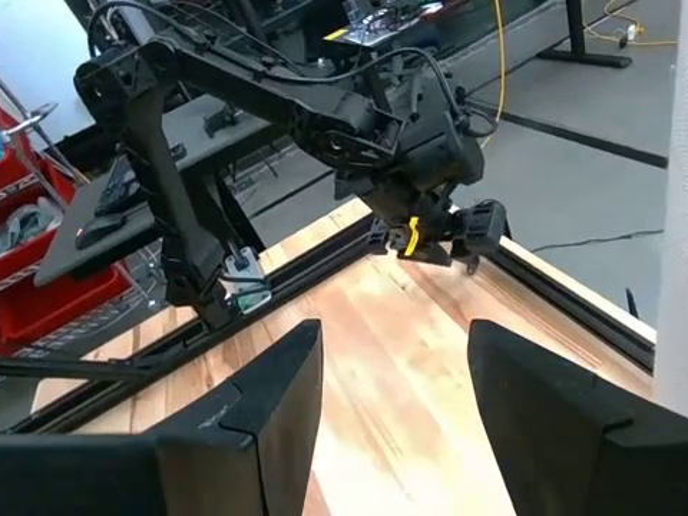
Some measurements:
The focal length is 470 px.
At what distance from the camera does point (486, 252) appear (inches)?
23.7
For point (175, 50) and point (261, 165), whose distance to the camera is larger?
point (261, 165)
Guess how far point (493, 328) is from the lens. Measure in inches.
3.8
